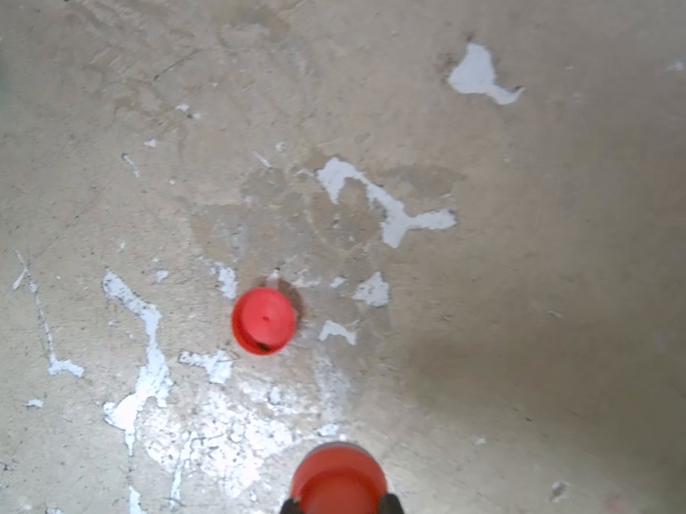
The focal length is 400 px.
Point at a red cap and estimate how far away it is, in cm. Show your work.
Location: (263, 321)
Opposite edges: (232, 321), (295, 321)
Size in pixels = 295 - 232 = 63 px
Physical size ≈ 2.7 cm
Depth = focal length * physical size / size in pixels = 400 * 2.7 / 63 = 17.1 cm
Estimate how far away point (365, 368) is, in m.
0.171
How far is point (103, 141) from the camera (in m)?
0.174
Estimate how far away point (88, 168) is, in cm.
17.4
